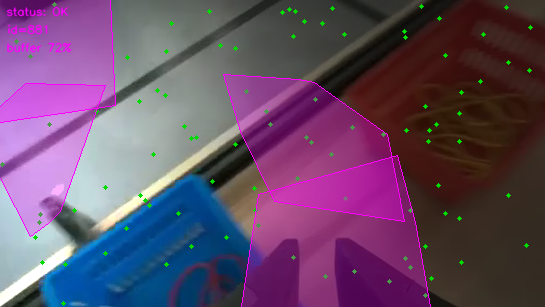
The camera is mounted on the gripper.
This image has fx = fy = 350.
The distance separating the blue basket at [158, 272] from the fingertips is 18.5 cm.
